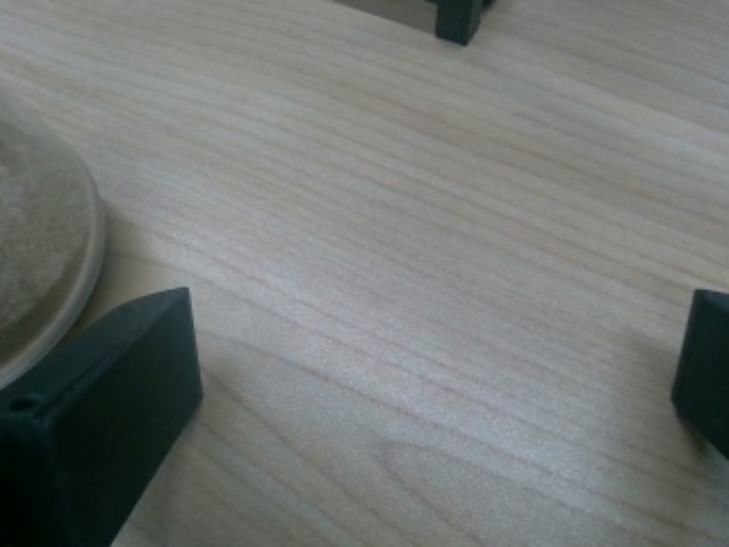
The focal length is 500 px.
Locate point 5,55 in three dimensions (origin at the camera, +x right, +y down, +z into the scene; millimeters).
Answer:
(-142, -86, 203)

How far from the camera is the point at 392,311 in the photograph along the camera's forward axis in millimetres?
144

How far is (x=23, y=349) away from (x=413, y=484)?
105 mm

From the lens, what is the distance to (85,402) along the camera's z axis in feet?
0.219

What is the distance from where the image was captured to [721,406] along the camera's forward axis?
0.278 ft

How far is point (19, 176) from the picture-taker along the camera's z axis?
120 millimetres

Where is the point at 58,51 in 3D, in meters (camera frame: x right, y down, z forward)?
(-0.121, -0.088, 0.202)

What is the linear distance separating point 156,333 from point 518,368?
93 mm

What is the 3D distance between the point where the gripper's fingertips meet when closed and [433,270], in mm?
38

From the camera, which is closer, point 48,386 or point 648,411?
point 48,386

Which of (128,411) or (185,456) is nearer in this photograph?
(128,411)

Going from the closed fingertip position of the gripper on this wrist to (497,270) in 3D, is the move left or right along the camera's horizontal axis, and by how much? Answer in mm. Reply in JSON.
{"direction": "right", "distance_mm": 25}

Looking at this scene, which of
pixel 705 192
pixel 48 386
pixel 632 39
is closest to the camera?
pixel 48 386

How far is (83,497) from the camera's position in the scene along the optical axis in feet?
0.220

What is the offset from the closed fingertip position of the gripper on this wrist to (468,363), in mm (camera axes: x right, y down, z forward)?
(14, 18, 23)

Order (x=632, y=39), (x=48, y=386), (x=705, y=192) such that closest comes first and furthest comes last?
(x=48, y=386), (x=705, y=192), (x=632, y=39)

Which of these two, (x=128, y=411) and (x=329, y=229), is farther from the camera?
(x=329, y=229)

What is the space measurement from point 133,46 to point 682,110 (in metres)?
0.212

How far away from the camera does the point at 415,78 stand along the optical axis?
0.613ft

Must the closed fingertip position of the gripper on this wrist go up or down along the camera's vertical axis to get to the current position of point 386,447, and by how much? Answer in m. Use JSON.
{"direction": "down", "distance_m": 0.038}

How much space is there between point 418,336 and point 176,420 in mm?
70

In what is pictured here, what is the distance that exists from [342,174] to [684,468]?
12.9cm

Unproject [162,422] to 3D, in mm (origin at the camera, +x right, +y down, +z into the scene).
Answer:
(-34, 25, 85)

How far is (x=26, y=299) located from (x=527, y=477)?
0.431 feet

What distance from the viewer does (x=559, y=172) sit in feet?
0.536

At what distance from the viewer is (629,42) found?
19.1 cm

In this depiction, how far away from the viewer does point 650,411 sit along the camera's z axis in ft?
0.414
